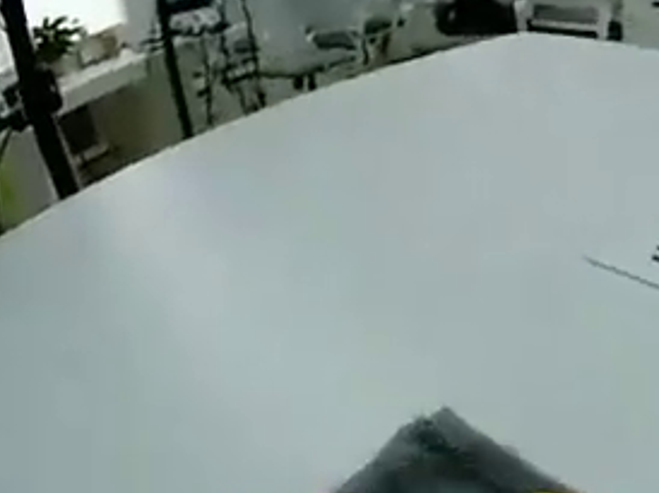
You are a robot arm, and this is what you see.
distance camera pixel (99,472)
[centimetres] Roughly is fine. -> The depth is 18 centimetres.
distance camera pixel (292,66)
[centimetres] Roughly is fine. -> The depth is 277 centimetres.
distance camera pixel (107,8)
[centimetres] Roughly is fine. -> The depth is 379 centimetres.
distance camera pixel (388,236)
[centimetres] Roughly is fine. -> The depth is 29 centimetres.
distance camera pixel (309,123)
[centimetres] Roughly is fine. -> The depth is 51 centimetres.
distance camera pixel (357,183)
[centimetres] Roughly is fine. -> The depth is 36 centimetres.
